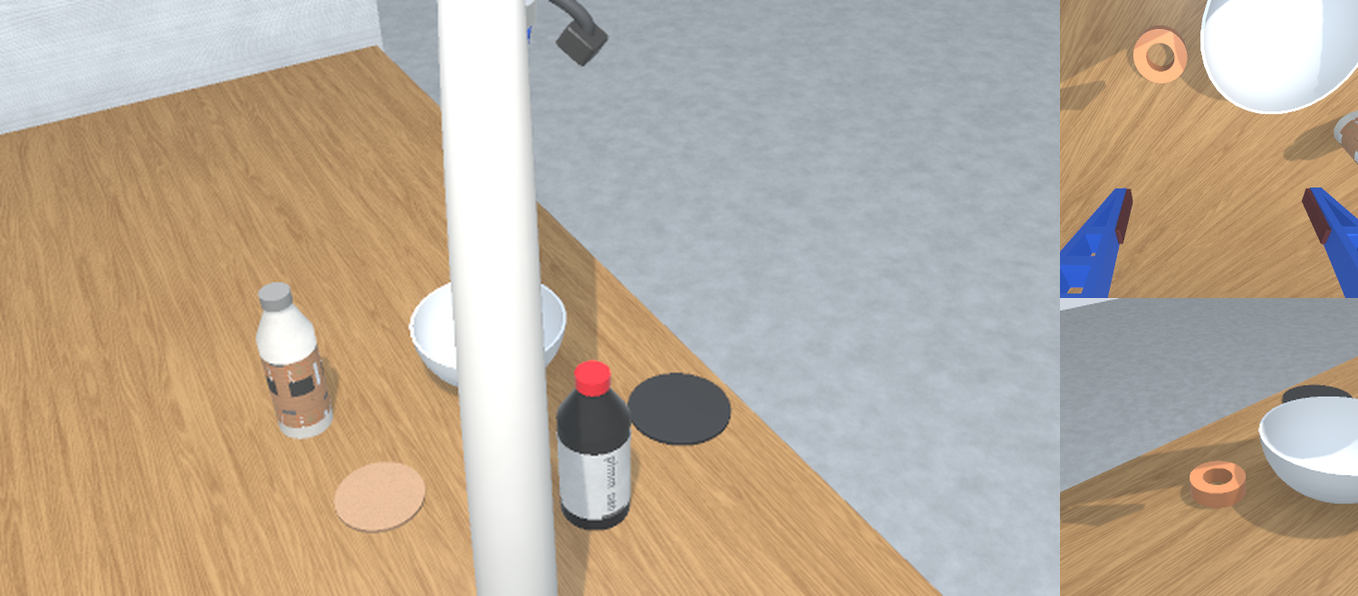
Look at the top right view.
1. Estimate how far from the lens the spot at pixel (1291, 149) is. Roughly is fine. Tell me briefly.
From the viewpoint of this photo, the spot at pixel (1291, 149) is 42 centimeters away.
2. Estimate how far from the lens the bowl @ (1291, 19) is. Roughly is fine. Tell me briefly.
From the viewpoint of this photo, the bowl @ (1291, 19) is 31 centimeters away.
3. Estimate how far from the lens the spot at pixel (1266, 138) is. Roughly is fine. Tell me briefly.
From the viewpoint of this photo, the spot at pixel (1266, 138) is 41 centimeters away.
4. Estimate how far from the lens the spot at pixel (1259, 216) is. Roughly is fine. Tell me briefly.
From the viewpoint of this photo, the spot at pixel (1259, 216) is 51 centimeters away.
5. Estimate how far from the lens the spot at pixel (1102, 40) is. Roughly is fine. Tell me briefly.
From the viewpoint of this photo, the spot at pixel (1102, 40) is 30 centimeters away.
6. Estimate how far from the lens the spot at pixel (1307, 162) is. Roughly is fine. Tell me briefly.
From the viewpoint of this photo, the spot at pixel (1307, 162) is 44 centimeters away.
